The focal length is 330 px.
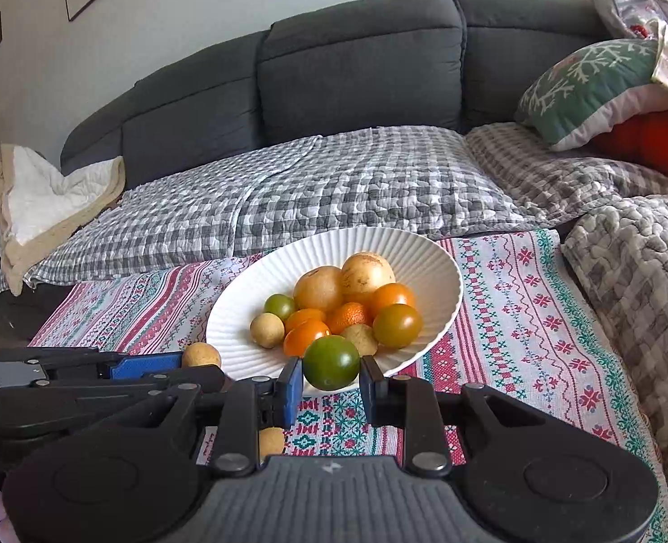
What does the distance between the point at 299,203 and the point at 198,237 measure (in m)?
0.155

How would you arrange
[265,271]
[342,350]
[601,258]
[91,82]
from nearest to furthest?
[342,350] → [601,258] → [265,271] → [91,82]

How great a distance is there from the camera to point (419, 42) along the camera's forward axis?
67.0 cm

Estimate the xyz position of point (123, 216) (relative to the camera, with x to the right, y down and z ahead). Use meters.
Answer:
(-0.447, -0.122, 0.609)

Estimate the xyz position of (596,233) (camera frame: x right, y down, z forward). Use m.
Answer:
(0.249, -0.040, 0.245)

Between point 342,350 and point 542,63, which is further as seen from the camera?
point 542,63

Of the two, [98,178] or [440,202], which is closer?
[440,202]

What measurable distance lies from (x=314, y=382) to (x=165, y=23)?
1533mm

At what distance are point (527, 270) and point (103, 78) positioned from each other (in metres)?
1.749

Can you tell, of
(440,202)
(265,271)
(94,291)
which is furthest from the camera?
(94,291)

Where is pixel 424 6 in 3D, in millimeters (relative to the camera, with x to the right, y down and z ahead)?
(236, -693, 643)

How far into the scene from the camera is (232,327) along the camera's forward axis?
277 millimetres

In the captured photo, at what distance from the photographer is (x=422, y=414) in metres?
0.075

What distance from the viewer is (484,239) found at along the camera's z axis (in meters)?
0.309

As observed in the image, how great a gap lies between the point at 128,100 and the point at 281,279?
1.229 metres

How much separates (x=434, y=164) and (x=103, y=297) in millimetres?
558

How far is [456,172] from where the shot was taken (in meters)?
0.413

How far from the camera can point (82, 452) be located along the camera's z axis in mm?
46

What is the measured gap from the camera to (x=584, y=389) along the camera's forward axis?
0.536 ft

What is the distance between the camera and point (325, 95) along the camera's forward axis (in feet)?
2.594

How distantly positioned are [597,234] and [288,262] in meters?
0.315

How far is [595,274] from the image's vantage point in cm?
23.7

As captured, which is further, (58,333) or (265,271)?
(58,333)
